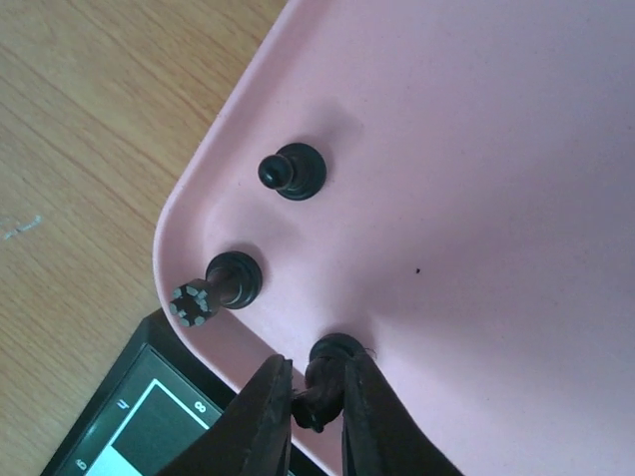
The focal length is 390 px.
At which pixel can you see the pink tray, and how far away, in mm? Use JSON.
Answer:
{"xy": [497, 197], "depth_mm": 99}

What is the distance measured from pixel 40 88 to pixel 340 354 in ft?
0.44

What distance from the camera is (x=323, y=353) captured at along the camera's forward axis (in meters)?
0.11

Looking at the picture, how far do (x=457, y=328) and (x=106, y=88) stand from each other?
0.13 m

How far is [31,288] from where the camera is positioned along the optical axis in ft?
0.49

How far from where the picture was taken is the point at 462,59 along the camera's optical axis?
0.315 feet

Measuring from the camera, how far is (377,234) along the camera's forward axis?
0.11 meters

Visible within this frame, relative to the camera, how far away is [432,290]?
10.7cm

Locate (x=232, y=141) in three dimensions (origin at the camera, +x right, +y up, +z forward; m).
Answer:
(-0.024, 0.027, 0.110)

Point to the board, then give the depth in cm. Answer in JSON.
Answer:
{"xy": [137, 427], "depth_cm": 12.4}

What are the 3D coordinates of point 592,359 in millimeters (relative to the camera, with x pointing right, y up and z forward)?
(70, -31, 99)

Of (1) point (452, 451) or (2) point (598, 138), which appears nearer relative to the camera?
(2) point (598, 138)

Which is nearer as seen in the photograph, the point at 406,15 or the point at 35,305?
the point at 406,15

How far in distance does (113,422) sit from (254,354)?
0.05m

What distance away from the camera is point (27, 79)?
13.3 centimetres

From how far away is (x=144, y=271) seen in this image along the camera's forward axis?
0.439ft

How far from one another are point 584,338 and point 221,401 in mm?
101

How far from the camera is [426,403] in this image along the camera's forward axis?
0.11 m

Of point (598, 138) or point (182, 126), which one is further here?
point (182, 126)
